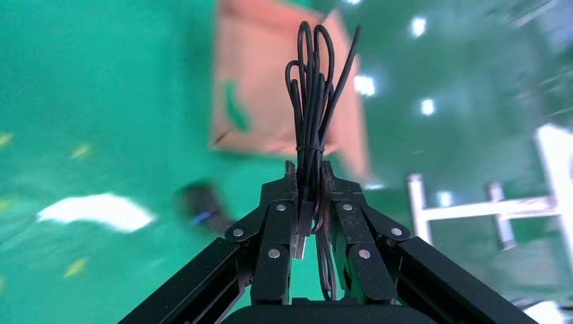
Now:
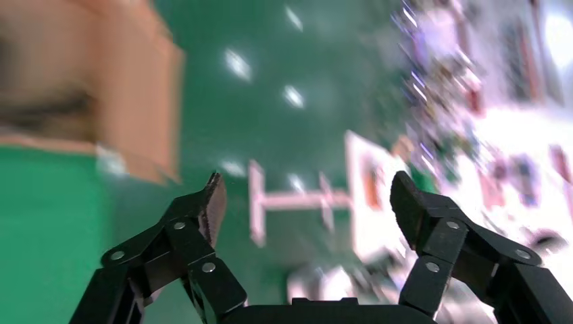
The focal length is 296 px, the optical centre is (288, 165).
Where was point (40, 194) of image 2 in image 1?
hidden
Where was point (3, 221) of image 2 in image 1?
hidden
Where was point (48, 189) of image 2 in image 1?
hidden
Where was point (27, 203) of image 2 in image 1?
hidden
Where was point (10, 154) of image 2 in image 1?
[253, 160]
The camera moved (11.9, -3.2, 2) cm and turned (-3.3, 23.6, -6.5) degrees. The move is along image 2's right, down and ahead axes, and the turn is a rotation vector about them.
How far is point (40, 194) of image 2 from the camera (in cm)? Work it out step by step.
Same point in image 1: hidden, so can't triangulate
Depth by eye ≈ 36.7 cm
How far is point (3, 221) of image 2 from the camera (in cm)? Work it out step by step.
Same point in image 1: hidden, so can't triangulate
Depth by eye ≈ 33.9 cm
